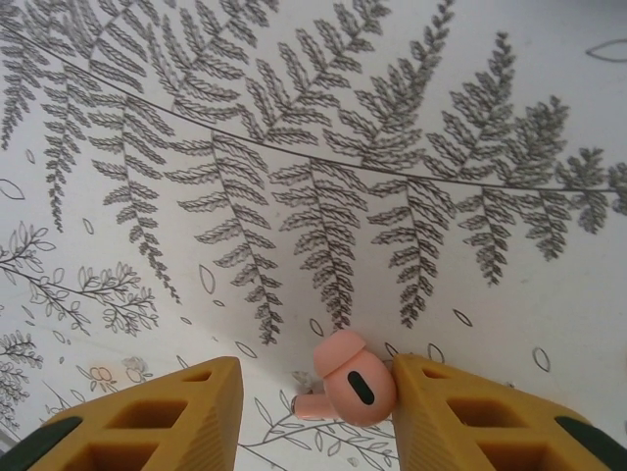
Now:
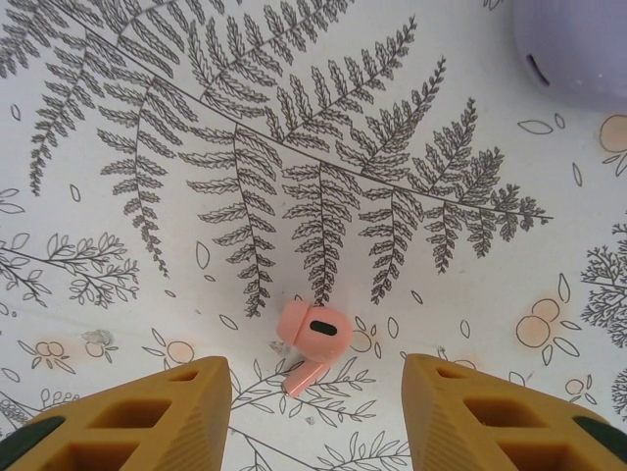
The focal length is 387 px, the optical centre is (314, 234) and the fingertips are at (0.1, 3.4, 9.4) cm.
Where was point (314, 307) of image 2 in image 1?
[334, 333]
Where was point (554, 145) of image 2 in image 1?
out of view
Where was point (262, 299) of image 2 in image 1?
[275, 325]
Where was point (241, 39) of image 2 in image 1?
[198, 31]
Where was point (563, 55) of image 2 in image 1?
out of view
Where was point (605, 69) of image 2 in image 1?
out of view
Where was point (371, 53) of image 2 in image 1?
[347, 6]
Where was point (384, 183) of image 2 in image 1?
[393, 174]
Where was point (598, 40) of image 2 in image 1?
out of view
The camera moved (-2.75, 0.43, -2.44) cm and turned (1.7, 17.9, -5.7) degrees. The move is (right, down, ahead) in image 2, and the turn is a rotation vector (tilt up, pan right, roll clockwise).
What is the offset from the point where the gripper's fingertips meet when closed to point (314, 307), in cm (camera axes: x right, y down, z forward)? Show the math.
Same point in image 1: (334, 333)
Lens distortion: small
Without the rotation = (334, 333) rotated by (-1.7, -17.9, 5.7) degrees = (199, 345)
Parallax in x = 199 - 314 = -115 px
Pixels from centre = 199 - 314 = -115 px
Depth = (focal length × move right - pixels from centre × move ahead) / parallax = (387 × (-2.75) - (-115) × (-2.44)) / (-115) = (-1064.25 - 280.6) / (-115) = -1344.85 / (-115) = 11.7 cm
Right of the camera = (x - centre x) × depth / focal length = (314 - 314) × 11.7 / 387 = 0.0 cm
Down from the camera = (y - centre y) × depth / focal length = (307 - 234) × 11.7 / 387 = 2.2 cm
Offset = (right, down, depth) - fingertips = (0.0, 2.2, 11.7) - (0.1, 3.4, 9.4) = (-0.1, -1.2, 2.3) cm
Between the fingers? no
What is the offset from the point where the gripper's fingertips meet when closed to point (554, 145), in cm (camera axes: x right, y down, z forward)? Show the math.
Same point in image 1: out of view, so can't triangulate
Estimated depth ≈ 10.3 cm
Right of the camera = (x - centre x) × depth / focal length = (554 - 314) × 10.3 / 387 = 6.4 cm
Down from the camera = (y - centre y) × depth / focal length = (145 - 234) × 10.3 / 387 = -2.4 cm
Offset = (right, down, depth) - fingertips = (6.4, -2.4, 10.3) - (0.1, 3.4, 9.4) = (6.3, -5.8, 0.9) cm
Between the fingers? no
